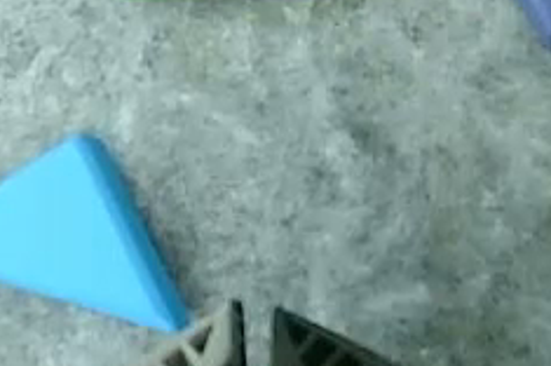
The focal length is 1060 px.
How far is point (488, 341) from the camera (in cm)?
15.1
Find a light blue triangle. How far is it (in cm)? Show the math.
Location: (48, 235)
Endpoints: (41, 293), (88, 136)
Apparent size = sqrt((88 - 41)**2 + (293 - 136)**2) = 164 px
True size ~ 2.5 cm
Depth = focal length * true size / apparent size = 1060 * 2.5 / 164 = 16.2 cm
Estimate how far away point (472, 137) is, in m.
0.156
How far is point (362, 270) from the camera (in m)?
0.157
